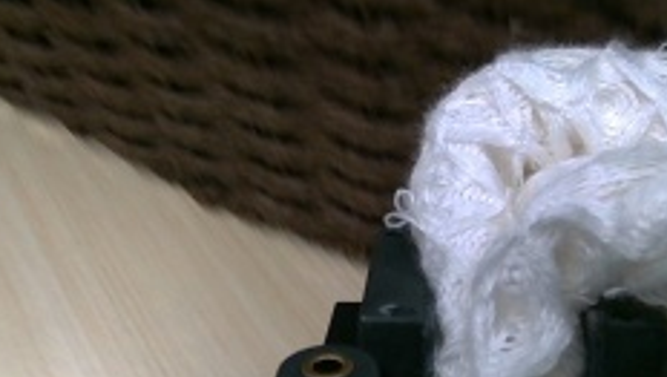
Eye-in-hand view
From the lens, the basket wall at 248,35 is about 13.7 cm away.
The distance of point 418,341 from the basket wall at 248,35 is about 8.6 cm.
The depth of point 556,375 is 7.3 cm.
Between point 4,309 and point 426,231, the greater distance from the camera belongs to point 4,309.
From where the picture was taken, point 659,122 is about 7.0 cm away.
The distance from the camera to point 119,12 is 15.5 cm.
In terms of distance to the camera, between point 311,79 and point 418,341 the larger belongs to point 311,79.
